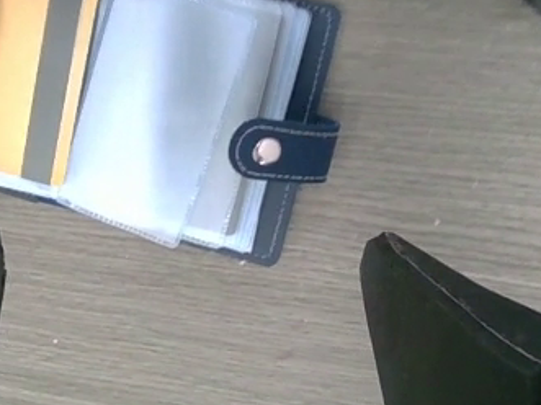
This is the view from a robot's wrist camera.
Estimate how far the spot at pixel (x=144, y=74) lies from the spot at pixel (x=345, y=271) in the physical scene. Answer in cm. about 11.0 cm
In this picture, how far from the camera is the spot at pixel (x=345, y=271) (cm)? about 28.4 cm
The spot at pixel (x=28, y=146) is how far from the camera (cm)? about 27.4 cm
